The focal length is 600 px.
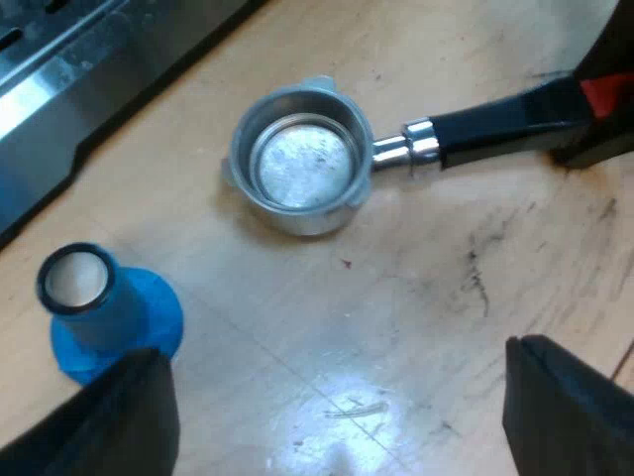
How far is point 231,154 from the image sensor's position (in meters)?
0.249

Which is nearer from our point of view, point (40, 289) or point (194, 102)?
point (40, 289)

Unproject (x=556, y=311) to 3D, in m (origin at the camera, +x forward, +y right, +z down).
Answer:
(0.277, 0.106, 0.027)

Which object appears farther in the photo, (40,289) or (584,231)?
(584,231)

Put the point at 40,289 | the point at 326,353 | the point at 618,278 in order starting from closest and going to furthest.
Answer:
the point at 40,289 → the point at 326,353 → the point at 618,278

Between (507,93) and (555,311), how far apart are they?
0.119 meters

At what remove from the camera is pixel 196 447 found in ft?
0.786

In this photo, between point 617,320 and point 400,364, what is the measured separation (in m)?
0.105

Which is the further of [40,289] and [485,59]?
[485,59]

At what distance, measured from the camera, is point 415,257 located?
279mm

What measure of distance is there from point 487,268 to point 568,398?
19.4 centimetres

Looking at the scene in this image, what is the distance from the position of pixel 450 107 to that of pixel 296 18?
0.310ft

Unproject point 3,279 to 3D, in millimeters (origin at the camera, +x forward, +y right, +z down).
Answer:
(256, -136, 11)

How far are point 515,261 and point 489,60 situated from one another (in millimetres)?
115

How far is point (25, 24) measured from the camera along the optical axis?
9.28 inches

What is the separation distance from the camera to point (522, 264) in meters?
0.284

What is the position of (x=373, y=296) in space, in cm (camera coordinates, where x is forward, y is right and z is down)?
(27.0, 2.2, 1.9)

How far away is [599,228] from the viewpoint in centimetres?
29.5

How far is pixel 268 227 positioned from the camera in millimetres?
277

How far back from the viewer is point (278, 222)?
0.845 feet

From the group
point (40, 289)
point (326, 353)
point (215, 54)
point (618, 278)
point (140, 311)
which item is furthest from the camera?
point (215, 54)

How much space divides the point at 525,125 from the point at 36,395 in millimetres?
234

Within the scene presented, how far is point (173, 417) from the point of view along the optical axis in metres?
0.120
